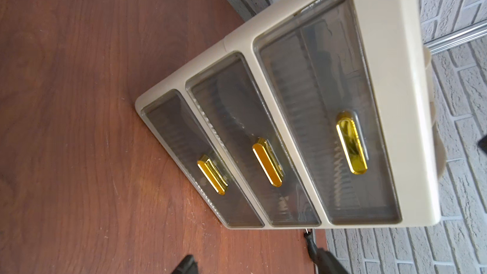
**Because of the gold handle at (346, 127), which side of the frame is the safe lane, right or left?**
left

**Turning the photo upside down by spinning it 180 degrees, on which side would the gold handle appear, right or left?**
left

